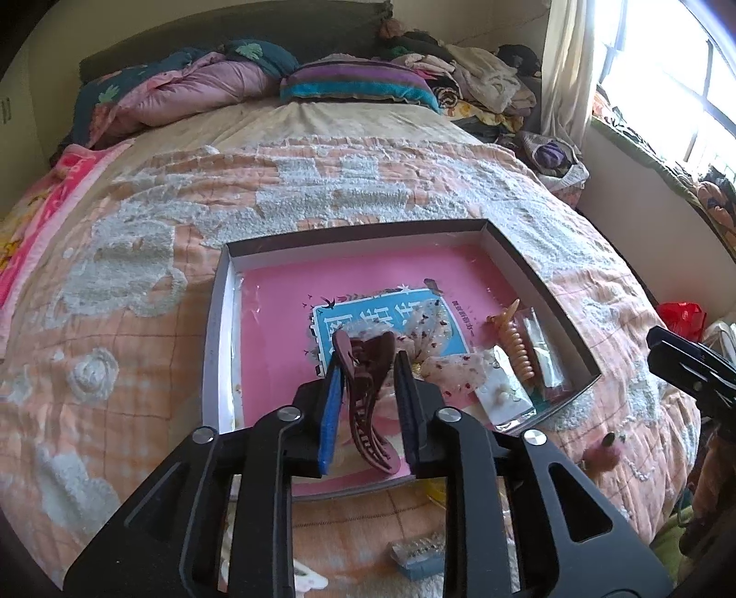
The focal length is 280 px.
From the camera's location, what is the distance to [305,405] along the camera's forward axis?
8.4cm

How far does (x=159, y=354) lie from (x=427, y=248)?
299 millimetres

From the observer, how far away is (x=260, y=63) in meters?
0.766

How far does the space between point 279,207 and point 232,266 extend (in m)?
0.126

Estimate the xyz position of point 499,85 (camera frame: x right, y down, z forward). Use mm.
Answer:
(736, -1157, 1138)

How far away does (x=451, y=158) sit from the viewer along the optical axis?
1.789ft

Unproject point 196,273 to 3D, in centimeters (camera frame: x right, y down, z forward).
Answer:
(-18.3, -2.0, 26.2)

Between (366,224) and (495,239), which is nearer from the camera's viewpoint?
(366,224)

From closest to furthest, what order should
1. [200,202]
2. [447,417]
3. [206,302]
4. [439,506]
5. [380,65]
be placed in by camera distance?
[447,417]
[439,506]
[206,302]
[200,202]
[380,65]

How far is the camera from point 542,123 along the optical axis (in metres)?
1.253

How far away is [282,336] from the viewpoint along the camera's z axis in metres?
0.229

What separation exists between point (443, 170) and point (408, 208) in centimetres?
18.8

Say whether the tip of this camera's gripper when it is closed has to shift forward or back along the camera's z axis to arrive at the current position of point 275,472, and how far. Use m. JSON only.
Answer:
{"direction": "back", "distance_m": 0.077}

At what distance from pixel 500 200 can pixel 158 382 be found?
0.544 metres

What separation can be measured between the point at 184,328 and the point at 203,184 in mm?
278

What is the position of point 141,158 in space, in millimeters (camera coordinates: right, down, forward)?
(-620, -370, 523)

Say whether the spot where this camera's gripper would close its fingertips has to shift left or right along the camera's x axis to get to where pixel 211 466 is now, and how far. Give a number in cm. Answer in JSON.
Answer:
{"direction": "left", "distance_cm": 3.9}

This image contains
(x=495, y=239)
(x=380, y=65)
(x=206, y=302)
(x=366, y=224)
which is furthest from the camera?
(x=380, y=65)

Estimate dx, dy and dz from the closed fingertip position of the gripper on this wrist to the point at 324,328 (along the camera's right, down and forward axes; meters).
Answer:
(-0.036, -0.005, 0.105)

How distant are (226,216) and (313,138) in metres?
0.297

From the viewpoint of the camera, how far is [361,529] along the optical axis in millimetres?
135

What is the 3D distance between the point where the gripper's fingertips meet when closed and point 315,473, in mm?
71

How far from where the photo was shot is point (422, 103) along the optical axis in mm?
929

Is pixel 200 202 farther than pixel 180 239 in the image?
Yes

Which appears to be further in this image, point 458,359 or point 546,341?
point 546,341

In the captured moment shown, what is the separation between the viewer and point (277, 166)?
1.415 feet

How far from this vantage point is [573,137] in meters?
1.173
